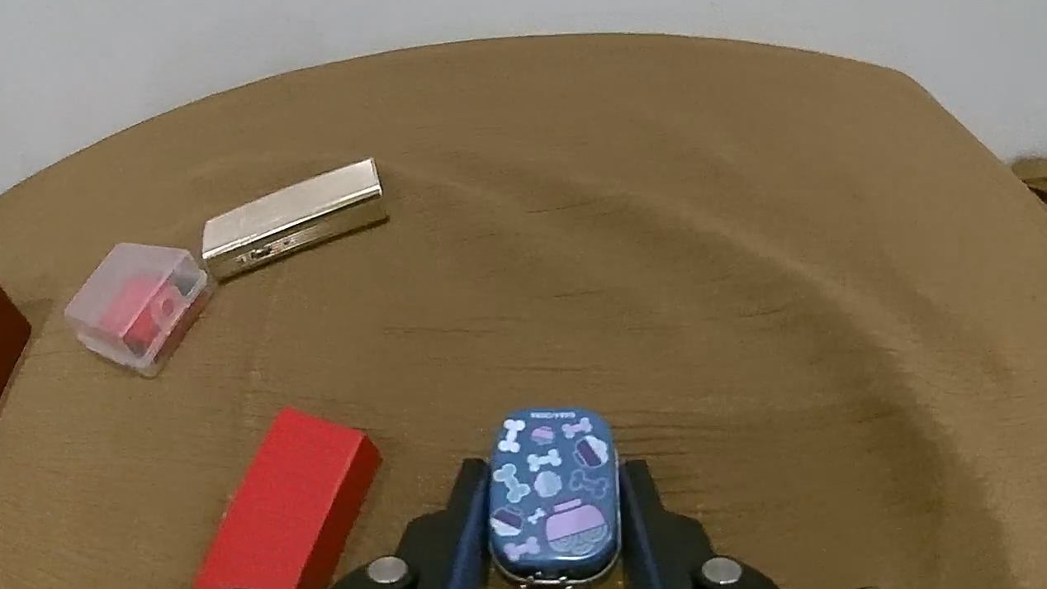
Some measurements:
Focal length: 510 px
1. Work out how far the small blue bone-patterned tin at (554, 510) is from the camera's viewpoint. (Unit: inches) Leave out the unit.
3.8
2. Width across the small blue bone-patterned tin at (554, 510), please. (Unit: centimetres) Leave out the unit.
2.6
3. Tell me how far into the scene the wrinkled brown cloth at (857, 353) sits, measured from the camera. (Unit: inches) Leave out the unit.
5.7
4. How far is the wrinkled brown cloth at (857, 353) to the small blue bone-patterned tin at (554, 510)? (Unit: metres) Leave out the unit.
0.113
